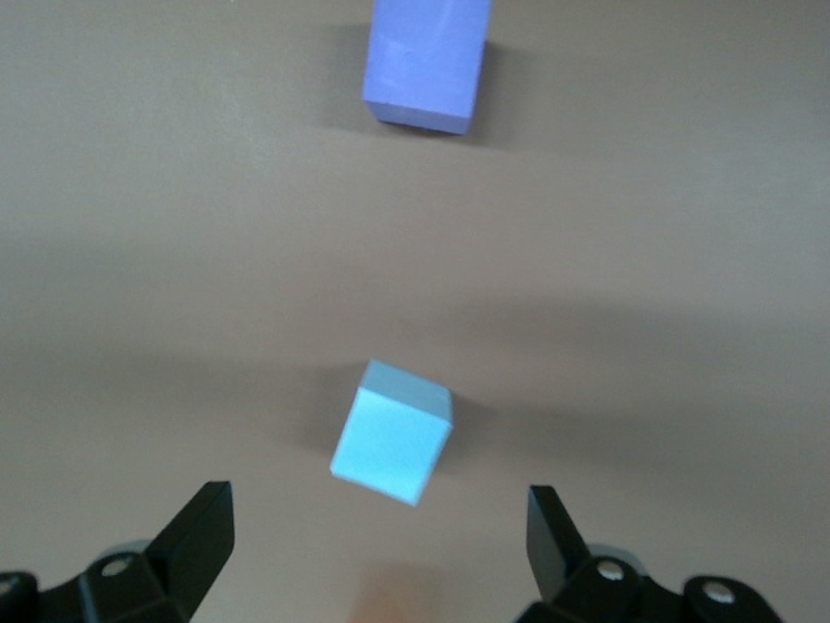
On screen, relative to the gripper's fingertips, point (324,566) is lower.
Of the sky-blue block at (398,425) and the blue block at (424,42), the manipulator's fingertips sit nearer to the sky-blue block.
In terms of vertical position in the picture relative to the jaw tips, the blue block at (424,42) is further up.
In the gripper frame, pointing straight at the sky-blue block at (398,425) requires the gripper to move down.
